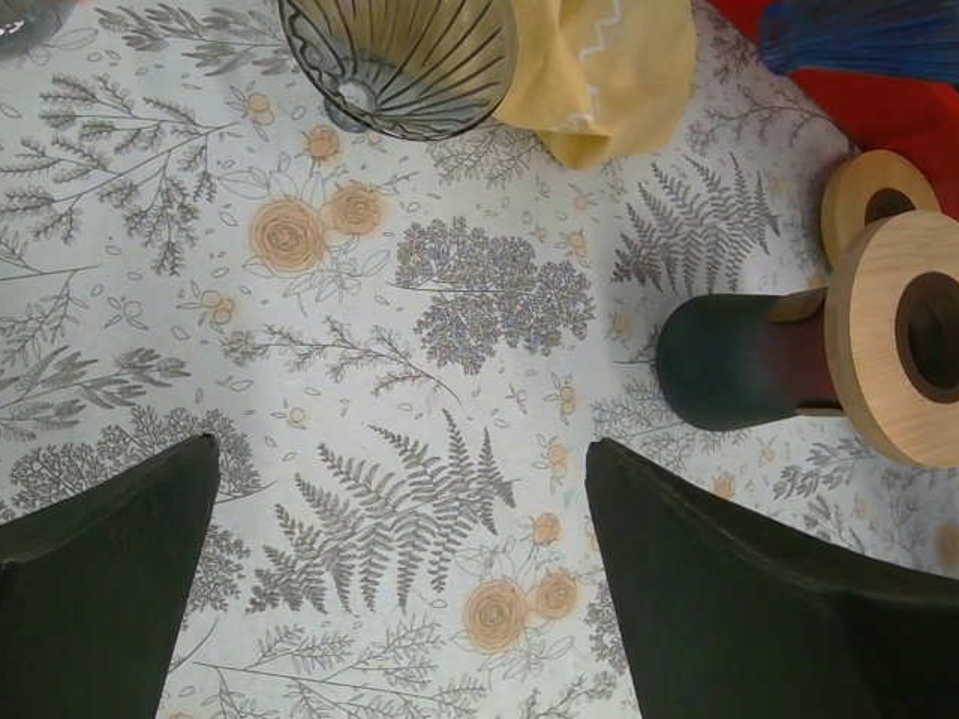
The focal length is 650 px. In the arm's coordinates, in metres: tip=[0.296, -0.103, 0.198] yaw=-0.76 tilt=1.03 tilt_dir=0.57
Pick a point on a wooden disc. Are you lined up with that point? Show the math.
Wooden disc: at (919, 310)
Spot straight below the gripper: (269, 443)
Offset right in the picture: about 0.272 m
Offset up in the picture: about 0.062 m
Picture right, in the arm's axes = (cos(yaw), sin(yaw)) = (cos(-0.76), sin(-0.76)) = (0.725, -0.689)
Picture up, in the arm's axes = (-sin(yaw), cos(yaw)) = (0.689, 0.725)
Move = offset right * picture right + offset up * picture up = 0.272 * (0.725, -0.689) + 0.062 * (0.689, 0.725) = (0.240, -0.142) m
New position = tip + move = (0.296, -0.103) + (0.240, -0.142) = (0.536, -0.245) m
Length of the move = sqrt(0.240^2 + (-0.142)^2) = 0.279 m
Lined up (within 0.02 m)? 0.279 >= 0.02, so no
